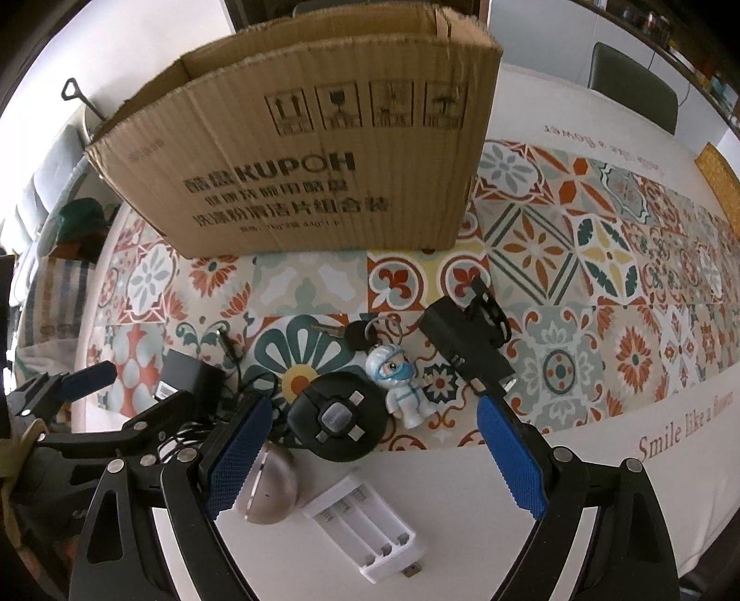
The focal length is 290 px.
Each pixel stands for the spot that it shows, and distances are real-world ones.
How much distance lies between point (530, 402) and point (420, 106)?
7.25 inches

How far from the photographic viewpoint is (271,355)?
0.626 feet

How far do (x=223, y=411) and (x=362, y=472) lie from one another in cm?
10.9

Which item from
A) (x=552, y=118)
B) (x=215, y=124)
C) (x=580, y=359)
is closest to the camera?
(x=215, y=124)

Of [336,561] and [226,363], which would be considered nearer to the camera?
[336,561]

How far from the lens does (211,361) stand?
0.632ft

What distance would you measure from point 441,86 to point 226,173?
0.115 m

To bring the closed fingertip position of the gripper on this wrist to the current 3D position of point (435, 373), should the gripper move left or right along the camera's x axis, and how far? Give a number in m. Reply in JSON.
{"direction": "right", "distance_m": 0.039}

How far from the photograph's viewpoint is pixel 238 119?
0.093m

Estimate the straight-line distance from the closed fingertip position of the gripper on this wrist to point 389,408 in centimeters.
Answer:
3.1

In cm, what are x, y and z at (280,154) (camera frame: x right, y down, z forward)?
(-4.5, -8.0, 11.7)

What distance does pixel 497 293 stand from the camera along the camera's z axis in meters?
0.194

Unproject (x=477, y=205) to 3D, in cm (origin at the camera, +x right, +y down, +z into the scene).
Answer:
(8.9, -9.7, 21.9)

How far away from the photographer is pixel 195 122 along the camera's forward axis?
8.9cm

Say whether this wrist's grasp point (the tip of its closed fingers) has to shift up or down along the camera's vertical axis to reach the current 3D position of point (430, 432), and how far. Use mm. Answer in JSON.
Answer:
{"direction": "down", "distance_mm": 36}

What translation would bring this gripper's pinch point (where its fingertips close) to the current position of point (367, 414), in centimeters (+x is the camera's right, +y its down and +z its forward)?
(-0.5, 1.6, 2.2)

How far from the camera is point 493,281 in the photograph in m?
0.197

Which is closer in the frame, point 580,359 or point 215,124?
point 215,124

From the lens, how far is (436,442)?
0.544 feet

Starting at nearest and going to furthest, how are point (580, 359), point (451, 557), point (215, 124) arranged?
point (215, 124)
point (451, 557)
point (580, 359)

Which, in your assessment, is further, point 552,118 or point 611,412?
point 552,118

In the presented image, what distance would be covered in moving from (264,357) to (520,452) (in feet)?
0.560

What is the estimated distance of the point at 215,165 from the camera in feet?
0.388

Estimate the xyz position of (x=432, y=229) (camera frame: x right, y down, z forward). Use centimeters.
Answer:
(3.7, -5.8, 17.6)

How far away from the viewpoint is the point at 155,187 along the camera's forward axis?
0.124 metres

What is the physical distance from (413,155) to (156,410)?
17.8cm

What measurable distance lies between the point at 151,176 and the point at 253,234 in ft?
0.286
